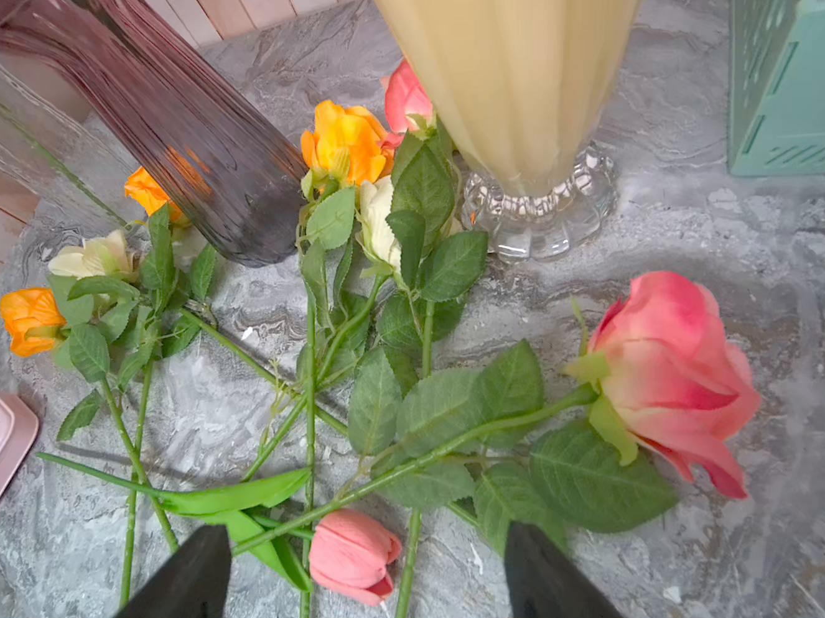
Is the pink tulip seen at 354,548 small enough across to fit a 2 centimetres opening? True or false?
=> false
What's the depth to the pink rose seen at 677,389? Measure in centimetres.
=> Looks like 16.3 centimetres.
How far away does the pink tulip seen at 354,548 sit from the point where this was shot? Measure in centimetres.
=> Estimated at 20.9 centimetres.
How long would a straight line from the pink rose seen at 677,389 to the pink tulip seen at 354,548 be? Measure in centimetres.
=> Around 16.0 centimetres, point to point.
